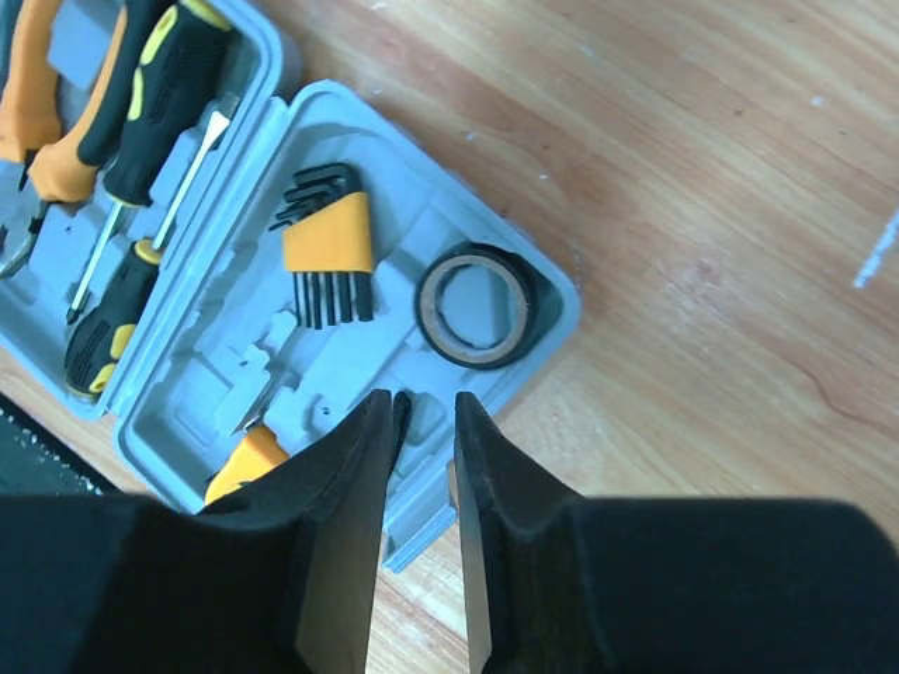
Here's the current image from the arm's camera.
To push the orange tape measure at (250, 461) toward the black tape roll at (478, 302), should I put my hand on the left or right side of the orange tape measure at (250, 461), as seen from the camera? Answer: Left
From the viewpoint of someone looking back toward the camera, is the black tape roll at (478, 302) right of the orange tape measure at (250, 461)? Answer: No
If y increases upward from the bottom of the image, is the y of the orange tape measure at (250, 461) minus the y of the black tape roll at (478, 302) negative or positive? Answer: Negative
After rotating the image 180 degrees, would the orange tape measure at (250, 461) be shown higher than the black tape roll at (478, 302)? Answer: Yes
